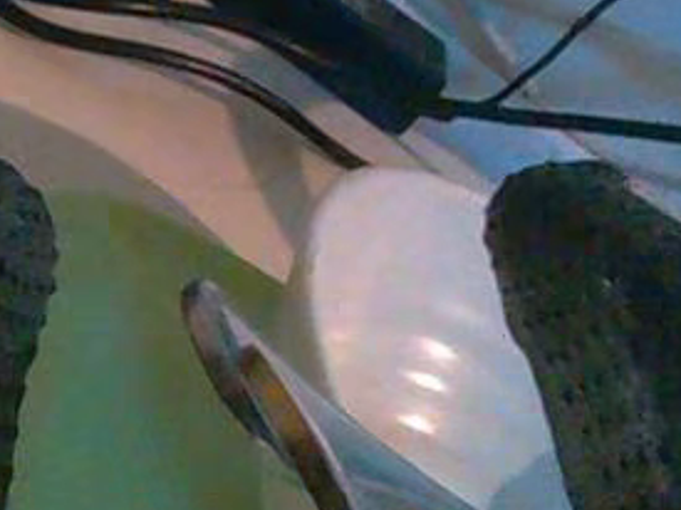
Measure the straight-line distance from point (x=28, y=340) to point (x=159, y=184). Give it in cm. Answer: 20.2
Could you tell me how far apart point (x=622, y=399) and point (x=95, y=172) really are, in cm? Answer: 20.9
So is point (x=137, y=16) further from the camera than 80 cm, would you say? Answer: No.
